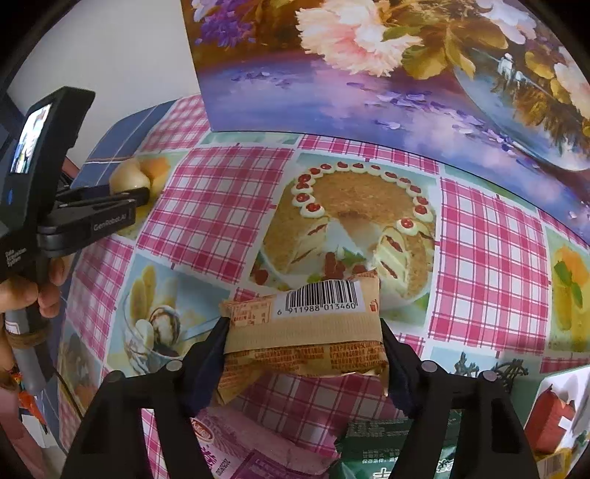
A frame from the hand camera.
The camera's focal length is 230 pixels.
> Would the point at column 410, row 313 be farther from the viewpoint than the point at column 367, row 325?
1. Yes
2. No
1.
> In this picture, how far from the camera is the point at column 176, row 370?
1. 3.2 cm
2. 6.9 cm
3. 1.4 cm
4. 0.7 cm
2.
> Work out how far the point at column 150, row 367 is from the camera's viewpoint.
1. 13.4 cm
2. 6.4 cm
3. 9.3 cm
1.
> Quick one: how much further out is the point at column 208, row 94 than the point at column 202, row 345?
1. 8.3 cm
2. 1.8 cm
3. 3.9 cm
1.
